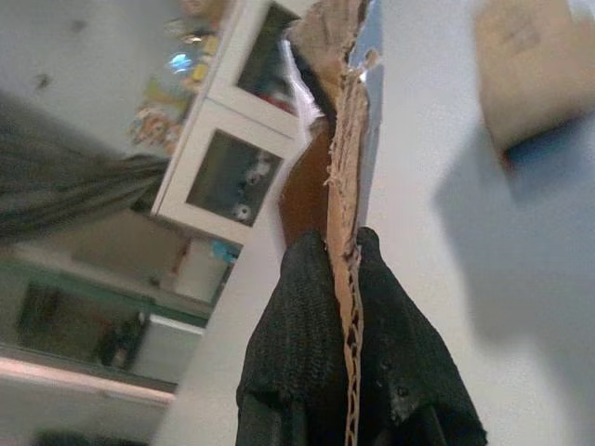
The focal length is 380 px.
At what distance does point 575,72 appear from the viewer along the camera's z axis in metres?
0.170

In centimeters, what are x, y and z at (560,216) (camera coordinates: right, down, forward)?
(10.7, -0.2, 15.4)

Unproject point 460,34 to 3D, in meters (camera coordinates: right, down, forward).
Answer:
(0.115, -0.134, 0.268)

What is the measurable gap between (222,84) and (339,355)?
99.1 cm

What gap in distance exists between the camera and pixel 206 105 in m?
0.965

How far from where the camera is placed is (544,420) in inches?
5.16

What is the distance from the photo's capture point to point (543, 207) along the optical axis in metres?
0.162

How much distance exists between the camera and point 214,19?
1131 millimetres

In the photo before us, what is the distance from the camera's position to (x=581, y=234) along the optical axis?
0.143m

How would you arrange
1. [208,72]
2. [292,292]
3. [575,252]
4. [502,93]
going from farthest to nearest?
[208,72], [502,93], [575,252], [292,292]

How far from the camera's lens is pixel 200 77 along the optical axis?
1.156m

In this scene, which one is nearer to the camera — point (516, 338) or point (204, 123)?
point (516, 338)

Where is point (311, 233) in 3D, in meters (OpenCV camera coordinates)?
(0.003, 0.003, 0.086)

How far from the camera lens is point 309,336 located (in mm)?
62

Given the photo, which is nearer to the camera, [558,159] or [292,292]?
[292,292]

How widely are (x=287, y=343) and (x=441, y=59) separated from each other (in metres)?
0.278

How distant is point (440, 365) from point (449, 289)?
0.468 ft

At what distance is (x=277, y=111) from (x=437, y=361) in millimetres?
1000

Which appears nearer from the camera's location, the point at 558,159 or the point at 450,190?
the point at 558,159

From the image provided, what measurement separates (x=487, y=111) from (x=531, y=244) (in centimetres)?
7.7

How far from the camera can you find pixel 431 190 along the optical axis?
0.233 m

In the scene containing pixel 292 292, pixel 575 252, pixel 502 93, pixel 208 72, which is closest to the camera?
pixel 292 292

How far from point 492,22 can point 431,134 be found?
0.253 ft
